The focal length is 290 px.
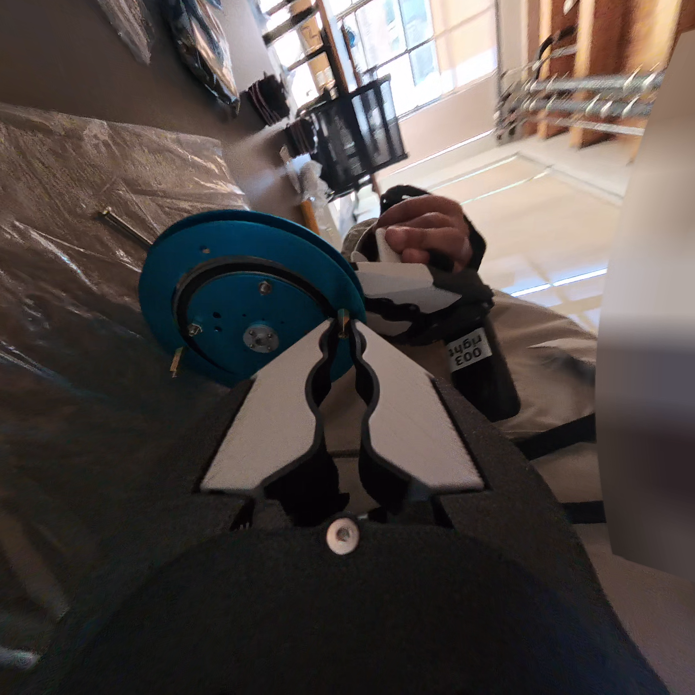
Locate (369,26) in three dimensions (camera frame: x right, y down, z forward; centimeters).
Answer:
(33.3, -479.9, 436.5)

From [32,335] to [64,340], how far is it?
0.41 inches

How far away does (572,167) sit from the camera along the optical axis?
3.485m

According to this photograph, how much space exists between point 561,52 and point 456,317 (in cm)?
552.2

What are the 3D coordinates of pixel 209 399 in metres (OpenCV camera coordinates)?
(-0.092, 0.035, 0.196)

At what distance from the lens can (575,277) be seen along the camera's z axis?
2.469 m

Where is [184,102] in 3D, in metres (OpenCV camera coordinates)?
(-0.136, -0.204, 0.243)

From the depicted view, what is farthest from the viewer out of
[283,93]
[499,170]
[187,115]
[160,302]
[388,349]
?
[499,170]

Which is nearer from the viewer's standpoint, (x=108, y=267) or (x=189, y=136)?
(x=108, y=267)

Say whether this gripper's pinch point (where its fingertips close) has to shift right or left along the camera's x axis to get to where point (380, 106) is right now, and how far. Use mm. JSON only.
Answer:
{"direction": "right", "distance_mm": 203}

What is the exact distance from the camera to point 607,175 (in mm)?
3050

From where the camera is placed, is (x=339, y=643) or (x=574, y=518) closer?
(x=339, y=643)

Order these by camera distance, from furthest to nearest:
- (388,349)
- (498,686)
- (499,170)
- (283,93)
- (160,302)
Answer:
(499,170)
(283,93)
(160,302)
(388,349)
(498,686)

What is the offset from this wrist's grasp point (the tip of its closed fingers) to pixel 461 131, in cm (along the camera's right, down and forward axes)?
(192.4, -362.9, 475.9)

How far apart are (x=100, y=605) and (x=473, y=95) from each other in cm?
651.1

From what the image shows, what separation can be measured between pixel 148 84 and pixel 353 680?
0.323m

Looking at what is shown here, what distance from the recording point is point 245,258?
130 mm

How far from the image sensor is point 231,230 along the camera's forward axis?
0.397 feet

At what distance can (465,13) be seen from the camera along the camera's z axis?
4.261 meters

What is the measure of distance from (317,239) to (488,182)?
521.3cm

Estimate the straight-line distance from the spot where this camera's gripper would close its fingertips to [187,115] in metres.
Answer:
0.240

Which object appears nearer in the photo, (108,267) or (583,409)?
(108,267)

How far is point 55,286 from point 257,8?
4.258 metres

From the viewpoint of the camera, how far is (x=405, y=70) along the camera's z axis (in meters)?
4.614

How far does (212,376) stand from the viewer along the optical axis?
0.601 ft

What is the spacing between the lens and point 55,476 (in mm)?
114

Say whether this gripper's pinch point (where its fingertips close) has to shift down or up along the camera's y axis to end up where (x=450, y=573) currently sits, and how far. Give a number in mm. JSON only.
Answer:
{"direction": "down", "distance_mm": 51}
